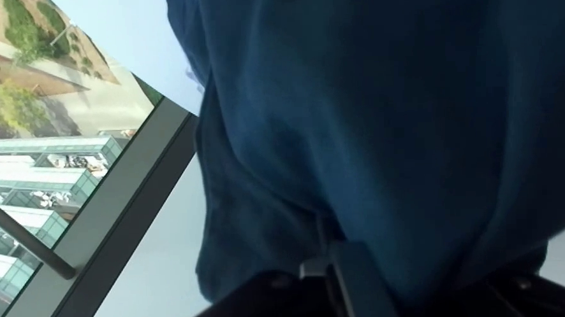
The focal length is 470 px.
Check whether the distance from the camera to the surface at (125, 23) is below 40 cm. nope
Check which of the surface at (123, 18) and the surface at (217, 312) is farther from the camera. Reply in plain English. The more distant is the surface at (123, 18).
how far apart the surface at (236, 291) and the surface at (217, 312)
Reply in plain English. 1.1 cm or so.
How far into the scene is the surface at (394, 251), counting from the camera? Reply in plain English. Maybe 11.7 cm.
Can you tell how far the surface at (486, 283) is from the camera? Reply in plain English. Close to 11.7 cm.
distance from camera to the surface at (361, 280)? Reply in plain English. It's 11.1 cm away.
How much is the distance from the surface at (486, 283) to the surface at (361, 280)? Reply in plain English. That's roughly 3.4 cm.
camera to the surface at (236, 291) distance pls
Reply in plain English. The camera is 11.3 cm from the surface at (236, 291).
